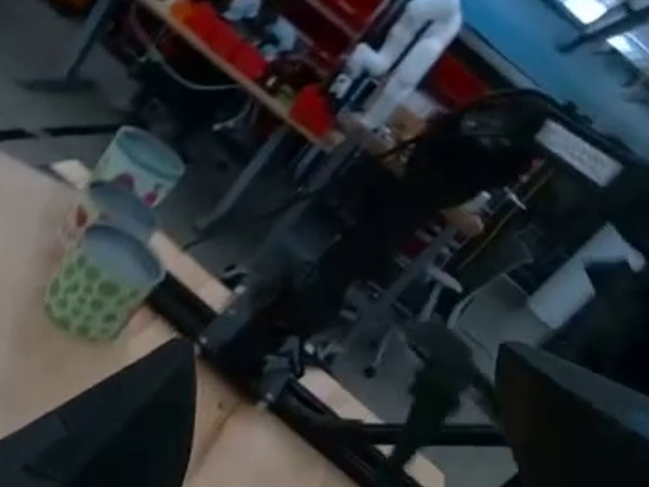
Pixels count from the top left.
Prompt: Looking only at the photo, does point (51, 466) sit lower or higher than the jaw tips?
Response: In the photo, point (51, 466) appears lower than the jaw tips.

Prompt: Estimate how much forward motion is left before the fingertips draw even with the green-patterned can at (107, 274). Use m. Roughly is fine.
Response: 0.27 meters in the pointing direction.

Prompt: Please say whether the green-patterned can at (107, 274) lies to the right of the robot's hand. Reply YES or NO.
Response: NO

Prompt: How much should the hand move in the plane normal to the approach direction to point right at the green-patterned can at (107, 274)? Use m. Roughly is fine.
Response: It's 0.14 meters to the left and 0.08 meters down.

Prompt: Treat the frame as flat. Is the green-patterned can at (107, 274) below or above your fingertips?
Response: In the frame, the green-patterned can at (107, 274) is above the fingertips.

